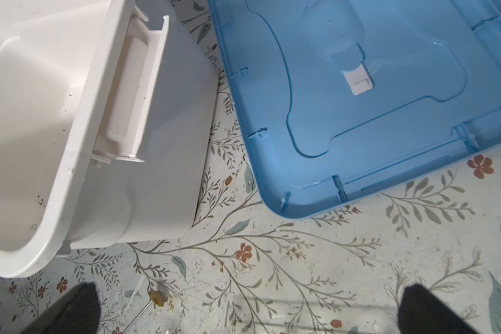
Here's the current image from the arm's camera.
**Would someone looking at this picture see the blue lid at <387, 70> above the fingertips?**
Yes.

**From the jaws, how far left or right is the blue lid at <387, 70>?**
Right by 131 millimeters.

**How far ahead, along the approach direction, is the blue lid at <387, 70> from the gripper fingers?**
215 millimeters.

